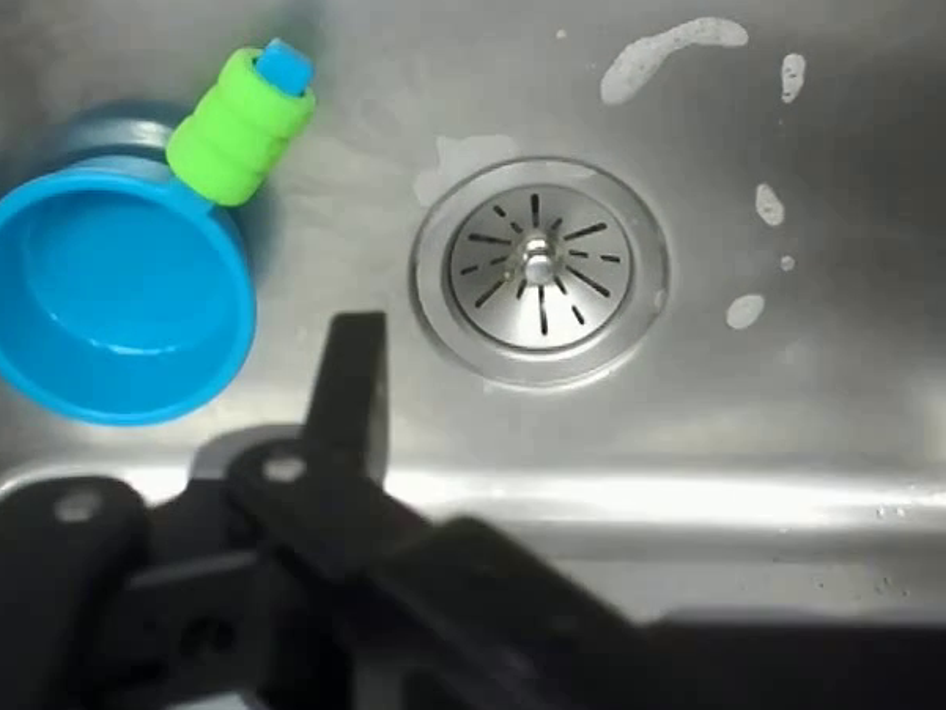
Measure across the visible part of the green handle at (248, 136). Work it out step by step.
Real size ≈ 3.6 cm
Endpoints: (200, 100), (277, 158)
Apparent size = √((277 − 200)² + (158 − 100)²) = 96 px
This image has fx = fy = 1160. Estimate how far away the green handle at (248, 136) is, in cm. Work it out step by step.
Depth = focal length × real size / apparent size = 1160 × 3.6 / 96 = 43.5 cm
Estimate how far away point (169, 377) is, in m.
0.515
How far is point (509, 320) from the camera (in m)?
0.526
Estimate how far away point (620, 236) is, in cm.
50.7
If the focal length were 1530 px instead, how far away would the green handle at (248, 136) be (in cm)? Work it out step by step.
Depth = focal length × real size / apparent size = 1530 × 3.6 / 96 = 57.4 cm
